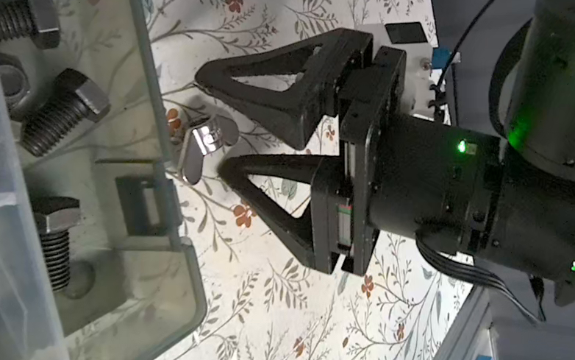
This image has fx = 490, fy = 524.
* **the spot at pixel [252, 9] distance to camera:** 33.4cm.
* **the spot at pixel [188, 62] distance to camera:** 29.3cm.
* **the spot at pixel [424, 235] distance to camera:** 22.2cm.
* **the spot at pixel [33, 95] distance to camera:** 22.8cm.
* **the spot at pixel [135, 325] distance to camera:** 25.0cm.
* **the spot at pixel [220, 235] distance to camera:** 31.2cm.
